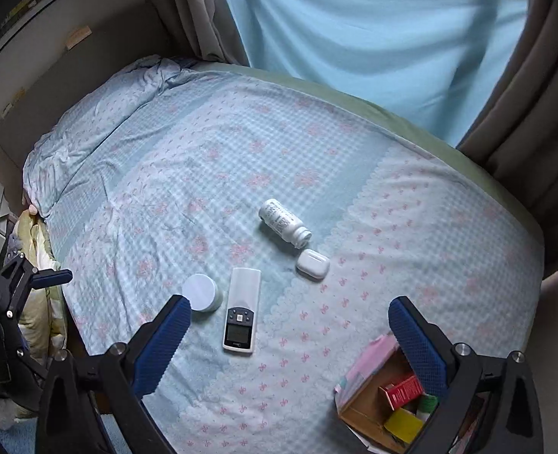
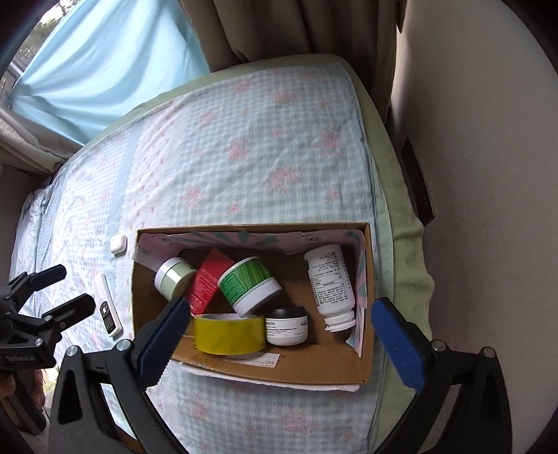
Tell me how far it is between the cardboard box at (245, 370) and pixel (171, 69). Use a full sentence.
The distance of the cardboard box at (245, 370) from pixel (171, 69) is about 1006 millimeters.

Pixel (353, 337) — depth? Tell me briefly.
The camera is separated from pixel (353, 337) by 238 millimeters.

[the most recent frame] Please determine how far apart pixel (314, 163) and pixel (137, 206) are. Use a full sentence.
Measured in 3D, the distance from pixel (314, 163) to pixel (137, 206) is 392 millimeters.

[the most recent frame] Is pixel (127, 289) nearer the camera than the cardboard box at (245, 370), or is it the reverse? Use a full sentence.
Depth-wise, of pixel (127, 289) and the cardboard box at (245, 370), the nearer is the cardboard box at (245, 370).

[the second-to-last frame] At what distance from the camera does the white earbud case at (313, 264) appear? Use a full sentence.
By my estimate, the white earbud case at (313, 264) is 418 millimeters from the camera.

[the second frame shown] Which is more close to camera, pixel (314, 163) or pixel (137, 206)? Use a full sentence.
In the depth comparison of pixel (314, 163) and pixel (137, 206), the closer one is pixel (314, 163).

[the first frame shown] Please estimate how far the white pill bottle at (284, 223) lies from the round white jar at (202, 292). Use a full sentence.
The white pill bottle at (284, 223) and the round white jar at (202, 292) are 195 millimeters apart.

